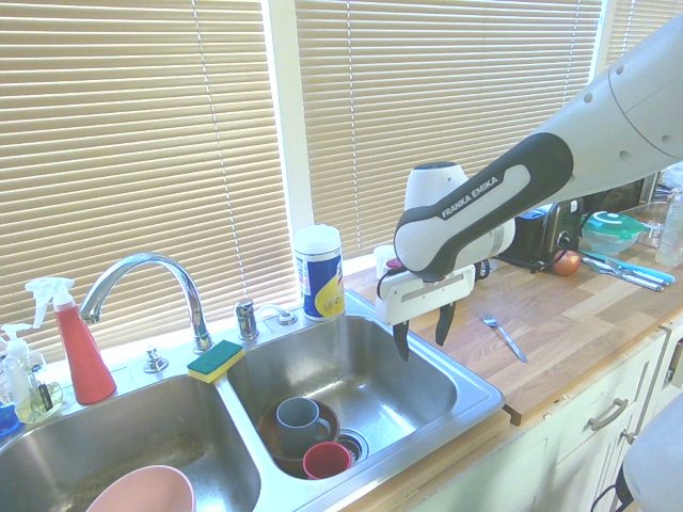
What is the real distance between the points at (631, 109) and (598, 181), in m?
0.069
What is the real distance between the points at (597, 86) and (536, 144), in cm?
7.1
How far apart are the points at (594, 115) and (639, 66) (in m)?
0.048
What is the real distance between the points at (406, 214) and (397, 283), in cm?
15.2
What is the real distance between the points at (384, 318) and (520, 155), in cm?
35.1
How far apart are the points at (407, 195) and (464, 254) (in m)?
0.159
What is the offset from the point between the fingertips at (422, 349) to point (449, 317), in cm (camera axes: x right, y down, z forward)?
5.0, -6.2, -1.0
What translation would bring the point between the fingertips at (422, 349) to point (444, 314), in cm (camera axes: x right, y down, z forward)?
3.8, -6.9, -1.7
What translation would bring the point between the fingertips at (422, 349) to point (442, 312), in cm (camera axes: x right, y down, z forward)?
3.5, -7.2, -1.3
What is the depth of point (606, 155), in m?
0.383
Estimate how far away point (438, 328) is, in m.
0.793
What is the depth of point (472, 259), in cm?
55.5
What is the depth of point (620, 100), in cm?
37.0
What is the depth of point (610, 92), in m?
0.371
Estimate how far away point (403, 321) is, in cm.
71.5
